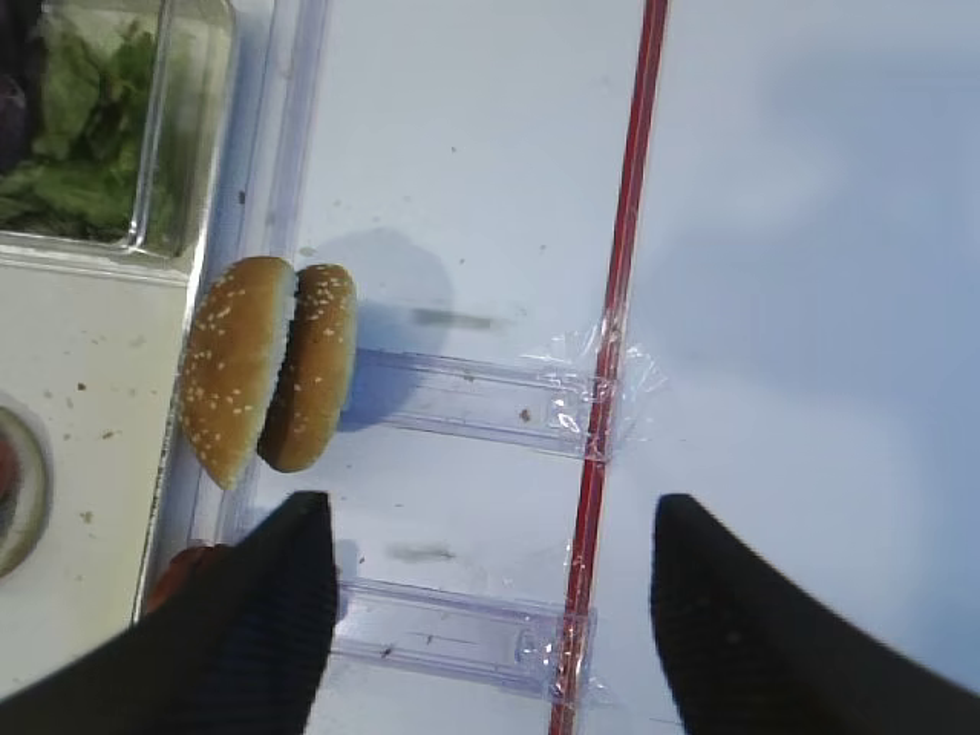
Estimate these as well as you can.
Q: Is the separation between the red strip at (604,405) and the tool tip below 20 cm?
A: No
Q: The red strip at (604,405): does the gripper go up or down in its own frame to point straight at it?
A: Down
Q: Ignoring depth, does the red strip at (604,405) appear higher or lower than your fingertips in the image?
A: Higher
